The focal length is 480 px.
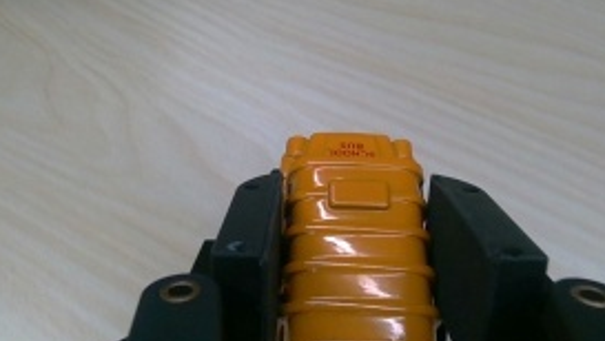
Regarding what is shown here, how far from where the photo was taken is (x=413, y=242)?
0.297 ft

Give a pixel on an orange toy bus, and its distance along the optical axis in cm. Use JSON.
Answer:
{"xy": [357, 260], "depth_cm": 8.8}

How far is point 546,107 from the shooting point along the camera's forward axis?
0.18 meters

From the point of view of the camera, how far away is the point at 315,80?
18.7 cm

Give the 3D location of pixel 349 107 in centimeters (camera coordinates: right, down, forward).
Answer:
(1.7, -2.4, 18.1)

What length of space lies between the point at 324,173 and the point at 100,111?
0.388 ft

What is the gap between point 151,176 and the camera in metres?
0.17

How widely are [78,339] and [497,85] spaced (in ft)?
0.56

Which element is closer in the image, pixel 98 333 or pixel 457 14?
pixel 98 333

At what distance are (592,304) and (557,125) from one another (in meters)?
0.13

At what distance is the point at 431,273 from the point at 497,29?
146mm

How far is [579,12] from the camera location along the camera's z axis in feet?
0.67

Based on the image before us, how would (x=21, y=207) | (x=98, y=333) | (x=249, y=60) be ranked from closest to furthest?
(x=98, y=333), (x=21, y=207), (x=249, y=60)

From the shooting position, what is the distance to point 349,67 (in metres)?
0.19

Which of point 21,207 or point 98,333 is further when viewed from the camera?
point 21,207

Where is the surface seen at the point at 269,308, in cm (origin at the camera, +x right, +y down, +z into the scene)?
(-0.5, 2.2, 7.6)

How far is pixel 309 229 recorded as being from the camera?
9.1 cm

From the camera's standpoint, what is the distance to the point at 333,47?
7.67 inches
